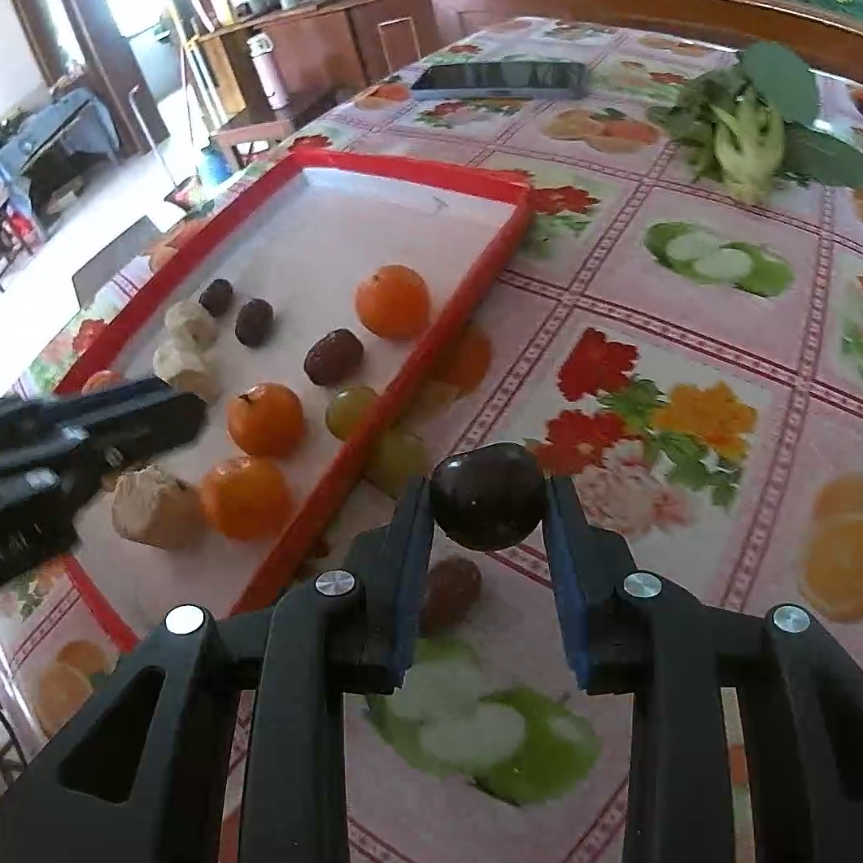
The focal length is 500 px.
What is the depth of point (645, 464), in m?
0.185
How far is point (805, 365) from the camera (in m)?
0.197
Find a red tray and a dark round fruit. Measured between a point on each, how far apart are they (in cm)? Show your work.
Red tray: pixel (220, 235), depth ≈ 30.6 cm
Dark round fruit: pixel (486, 495), depth ≈ 11.1 cm
Offset across the image ≈ 21.6 cm
Depth offset = 30.6 − 11.1 = 19.5 cm
Straight-line distance = √(offset across the image² + depth offset²) = √(21.6² + 19.5²) = 29.1 cm
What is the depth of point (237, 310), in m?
0.274
